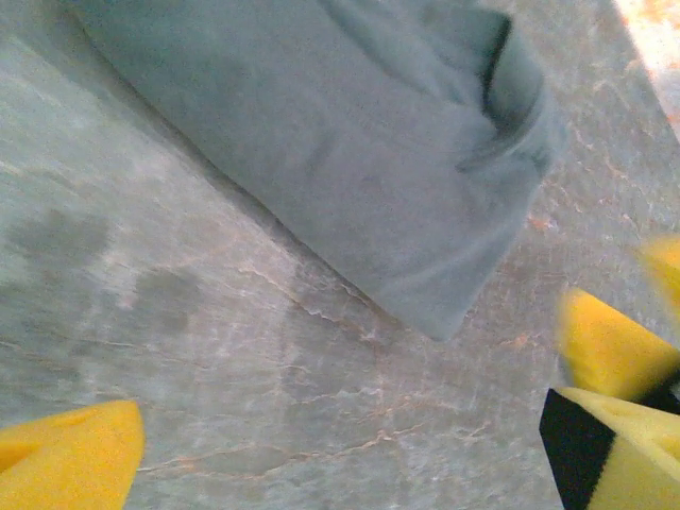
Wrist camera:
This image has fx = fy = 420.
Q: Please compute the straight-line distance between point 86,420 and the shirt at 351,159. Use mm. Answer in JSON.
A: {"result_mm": 160}
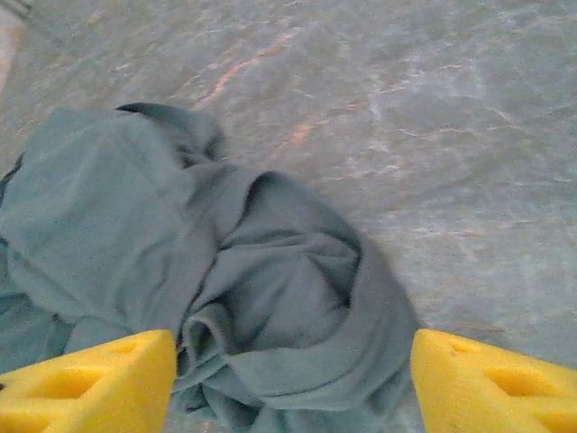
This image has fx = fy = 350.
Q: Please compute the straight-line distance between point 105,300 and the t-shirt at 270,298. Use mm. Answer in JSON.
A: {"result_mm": 135}
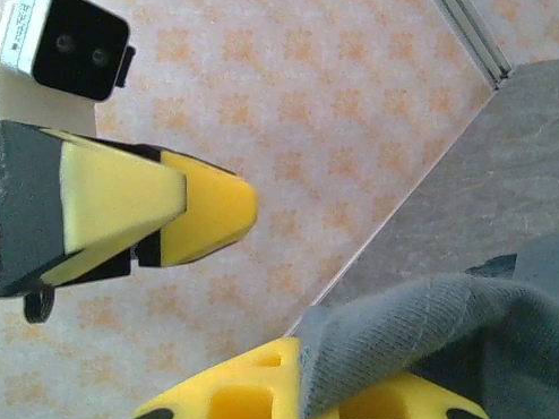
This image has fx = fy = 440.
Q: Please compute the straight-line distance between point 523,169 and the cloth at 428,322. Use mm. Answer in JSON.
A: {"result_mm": 558}
